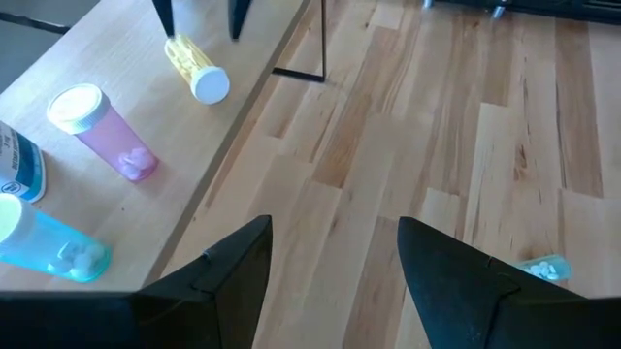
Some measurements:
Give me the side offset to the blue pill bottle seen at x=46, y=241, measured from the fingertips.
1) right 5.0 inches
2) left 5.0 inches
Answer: 2
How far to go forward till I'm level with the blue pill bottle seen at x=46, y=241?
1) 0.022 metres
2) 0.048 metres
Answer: 1
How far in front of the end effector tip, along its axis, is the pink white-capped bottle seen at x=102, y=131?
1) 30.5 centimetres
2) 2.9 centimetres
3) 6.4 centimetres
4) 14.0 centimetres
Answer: 3
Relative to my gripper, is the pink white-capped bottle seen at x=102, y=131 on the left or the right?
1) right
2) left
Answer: 2
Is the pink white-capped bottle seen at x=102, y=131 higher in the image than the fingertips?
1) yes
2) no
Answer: 1
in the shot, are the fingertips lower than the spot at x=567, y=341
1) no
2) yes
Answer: 1
